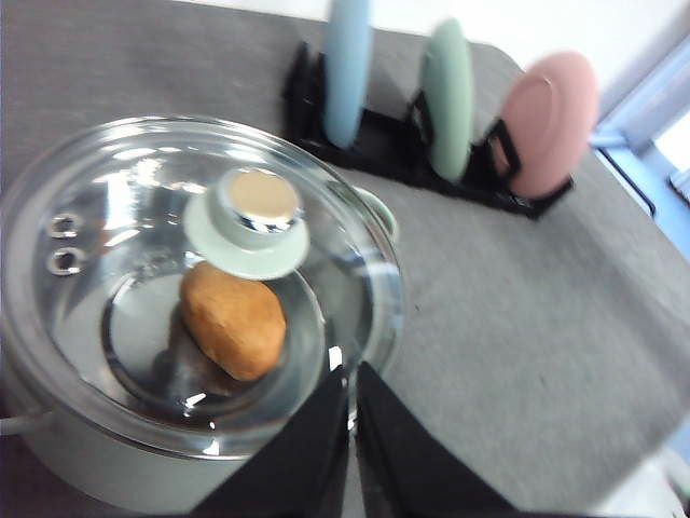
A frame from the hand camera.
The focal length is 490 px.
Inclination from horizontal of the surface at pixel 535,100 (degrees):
79
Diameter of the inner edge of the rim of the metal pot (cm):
23
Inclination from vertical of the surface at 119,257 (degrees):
31
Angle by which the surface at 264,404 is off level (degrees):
10
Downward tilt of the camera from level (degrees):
46
